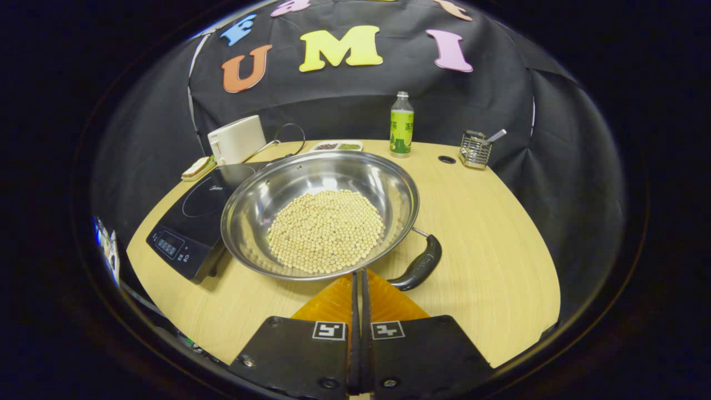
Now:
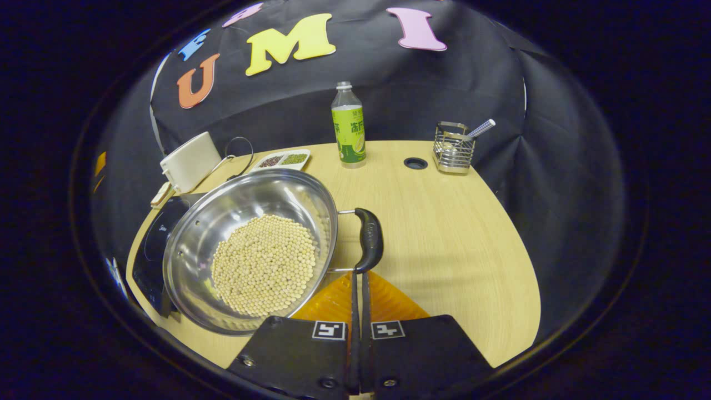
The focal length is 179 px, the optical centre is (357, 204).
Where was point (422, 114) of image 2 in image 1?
[448, 124]
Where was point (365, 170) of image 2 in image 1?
[409, 160]
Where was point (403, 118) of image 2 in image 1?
[433, 126]
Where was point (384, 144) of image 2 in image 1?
[420, 144]
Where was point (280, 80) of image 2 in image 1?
[331, 80]
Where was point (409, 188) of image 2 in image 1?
[444, 176]
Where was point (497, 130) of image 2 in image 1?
[509, 141]
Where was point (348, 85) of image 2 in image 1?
[405, 95]
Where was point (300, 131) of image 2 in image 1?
[345, 128]
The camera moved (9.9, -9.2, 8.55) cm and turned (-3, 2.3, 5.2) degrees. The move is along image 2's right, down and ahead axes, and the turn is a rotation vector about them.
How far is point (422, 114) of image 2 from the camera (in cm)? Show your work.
Match in image 1: (448, 124)
Lens distortion: too large to triangulate
Depth: about 53.4 cm
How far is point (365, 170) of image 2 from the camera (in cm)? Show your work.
Match in image 1: (409, 160)
Lens distortion: too large to triangulate
Depth: about 38.7 cm
